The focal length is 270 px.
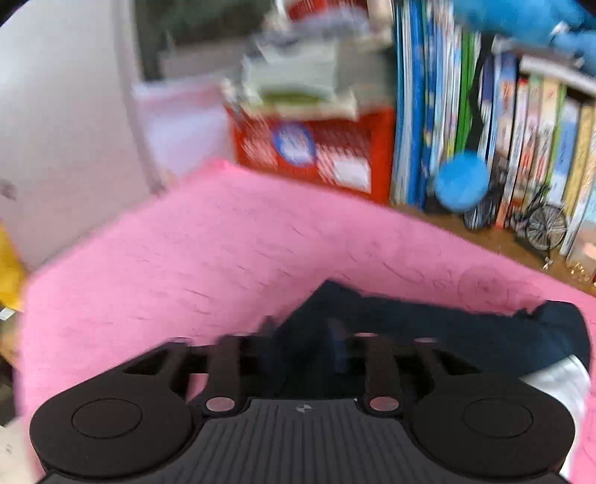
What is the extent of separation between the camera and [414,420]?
4.8cm

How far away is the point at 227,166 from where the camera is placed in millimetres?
542

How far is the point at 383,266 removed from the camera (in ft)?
0.929

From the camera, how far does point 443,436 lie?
42 mm

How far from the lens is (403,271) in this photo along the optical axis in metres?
0.274

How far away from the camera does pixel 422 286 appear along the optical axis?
0.834 feet

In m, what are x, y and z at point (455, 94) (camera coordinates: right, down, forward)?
(0.200, -0.214, 0.285)

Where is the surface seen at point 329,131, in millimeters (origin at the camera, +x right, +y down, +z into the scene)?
(42, -206, 433)

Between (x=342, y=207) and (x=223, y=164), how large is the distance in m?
0.292

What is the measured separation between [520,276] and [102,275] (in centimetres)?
51.6

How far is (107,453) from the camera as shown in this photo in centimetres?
3.2

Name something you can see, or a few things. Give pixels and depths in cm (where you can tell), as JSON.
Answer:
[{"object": "pink cloth", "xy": [223, 253], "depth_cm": 32.3}, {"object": "garment", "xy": [428, 331]}, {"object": "small model bicycle", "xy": [539, 220], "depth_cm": 28.6}, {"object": "blue ball", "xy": [462, 182]}, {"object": "red box", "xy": [317, 148], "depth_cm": 46.7}]

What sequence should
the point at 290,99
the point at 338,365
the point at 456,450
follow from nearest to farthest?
the point at 456,450 → the point at 338,365 → the point at 290,99

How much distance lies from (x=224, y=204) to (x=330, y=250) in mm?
204

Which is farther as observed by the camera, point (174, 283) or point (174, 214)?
point (174, 214)

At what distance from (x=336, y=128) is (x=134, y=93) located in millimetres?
358

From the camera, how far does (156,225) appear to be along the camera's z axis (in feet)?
1.309

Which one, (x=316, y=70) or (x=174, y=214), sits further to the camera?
(x=174, y=214)
